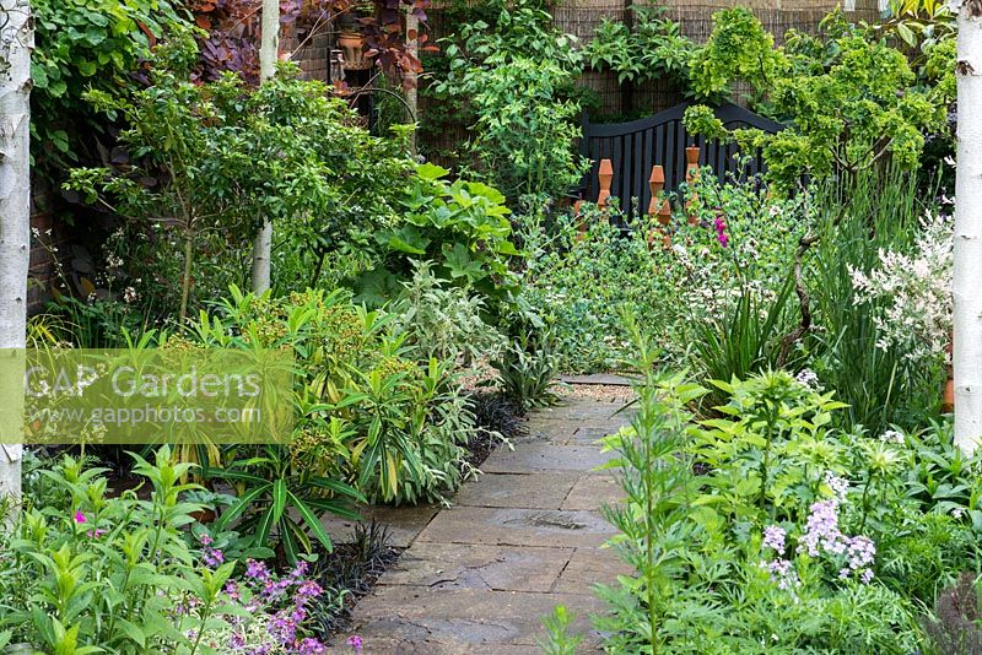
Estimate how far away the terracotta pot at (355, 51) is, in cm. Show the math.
Edge pixels: (353, 32), (353, 70)
Real span: about 28.4 cm
Span in the image = 70 - 32 = 38 px
Focal length: about 1220 px
Depth = focal length * real span / span in the image = 1220 * 28.4 / 38 = 911.8 cm
